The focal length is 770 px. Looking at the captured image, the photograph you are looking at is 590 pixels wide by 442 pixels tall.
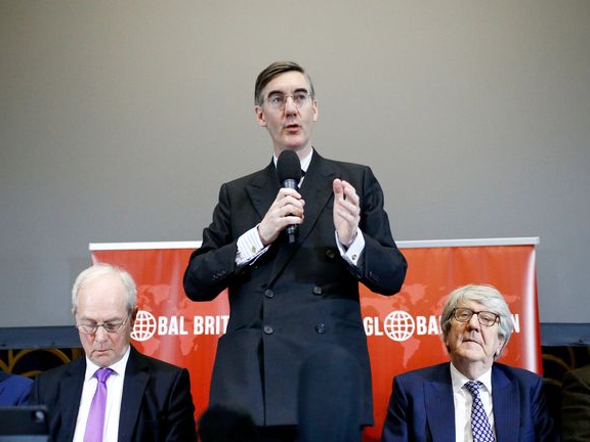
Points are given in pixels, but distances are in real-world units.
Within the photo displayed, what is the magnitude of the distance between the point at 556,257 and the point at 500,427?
5.48ft

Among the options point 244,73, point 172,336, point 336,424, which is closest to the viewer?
point 336,424

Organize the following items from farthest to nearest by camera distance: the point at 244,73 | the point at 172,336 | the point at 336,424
the point at 244,73, the point at 172,336, the point at 336,424

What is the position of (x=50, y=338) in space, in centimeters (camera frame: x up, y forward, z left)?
(-64, 421, 133)

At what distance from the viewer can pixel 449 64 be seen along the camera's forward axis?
4.47 metres

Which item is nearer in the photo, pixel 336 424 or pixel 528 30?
pixel 336 424

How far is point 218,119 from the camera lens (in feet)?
14.8

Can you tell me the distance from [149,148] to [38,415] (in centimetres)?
304

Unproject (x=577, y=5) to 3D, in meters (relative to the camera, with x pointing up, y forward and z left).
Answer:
(1.25, 4.48, -1.63)

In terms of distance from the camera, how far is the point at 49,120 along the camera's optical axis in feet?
14.9

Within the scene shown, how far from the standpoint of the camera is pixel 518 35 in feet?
14.7

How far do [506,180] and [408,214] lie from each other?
58cm

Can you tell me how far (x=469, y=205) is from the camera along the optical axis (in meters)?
4.30

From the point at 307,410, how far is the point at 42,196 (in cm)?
336

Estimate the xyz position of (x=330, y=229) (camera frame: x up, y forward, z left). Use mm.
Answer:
(-26, 2295, -105)

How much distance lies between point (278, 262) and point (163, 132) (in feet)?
8.01

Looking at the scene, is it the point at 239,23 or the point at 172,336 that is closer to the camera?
the point at 172,336

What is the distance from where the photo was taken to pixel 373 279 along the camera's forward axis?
2.16 metres

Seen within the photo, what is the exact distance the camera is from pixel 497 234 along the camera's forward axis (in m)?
4.24

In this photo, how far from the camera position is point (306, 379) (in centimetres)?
153

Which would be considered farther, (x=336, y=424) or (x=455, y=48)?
(x=455, y=48)

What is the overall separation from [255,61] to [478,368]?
2399mm

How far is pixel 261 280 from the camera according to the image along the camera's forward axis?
226 cm
